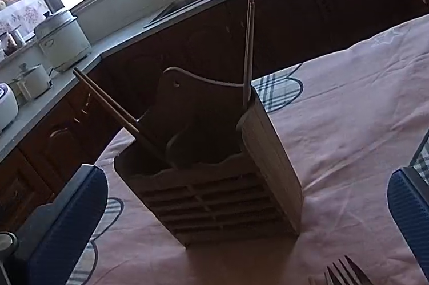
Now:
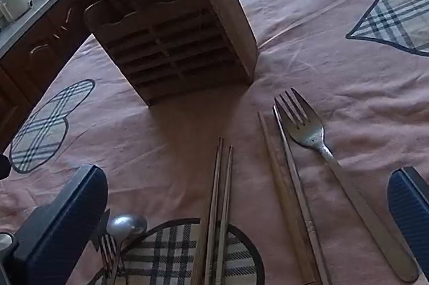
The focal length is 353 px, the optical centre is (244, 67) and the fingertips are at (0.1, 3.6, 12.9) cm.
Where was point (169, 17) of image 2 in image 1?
[211, 179]
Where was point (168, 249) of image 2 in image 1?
out of view
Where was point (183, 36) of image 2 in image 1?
[226, 195]
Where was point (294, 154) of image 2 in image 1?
out of view
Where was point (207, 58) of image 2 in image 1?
[251, 216]
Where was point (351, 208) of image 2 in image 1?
out of view
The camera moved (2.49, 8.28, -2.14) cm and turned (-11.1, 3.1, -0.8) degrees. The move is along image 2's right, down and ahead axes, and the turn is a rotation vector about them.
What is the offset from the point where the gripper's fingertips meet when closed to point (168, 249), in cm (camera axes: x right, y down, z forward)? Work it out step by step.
In image 1: out of view, so can't triangulate
Depth by eye ~ 22.7 cm
Right of the camera ~ -5.5 cm
Down from the camera ~ 13.3 cm
Offset = (right, down, depth) - fingertips = (-5.5, 13.3, 22.7) - (0.1, 3.6, 12.9) = (-5.6, 9.7, 9.8) cm
Between the fingers? no
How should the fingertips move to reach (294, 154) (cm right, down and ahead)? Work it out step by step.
In image 1: out of view, so can't triangulate
Depth by eye ~ 25.2 cm
Right of the camera ~ 3.7 cm
Down from the camera ~ 6.5 cm
Offset = (right, down, depth) - fingertips = (3.7, 6.5, 25.2) - (0.1, 3.6, 12.9) = (3.6, 2.9, 12.3) cm
Between the fingers? no
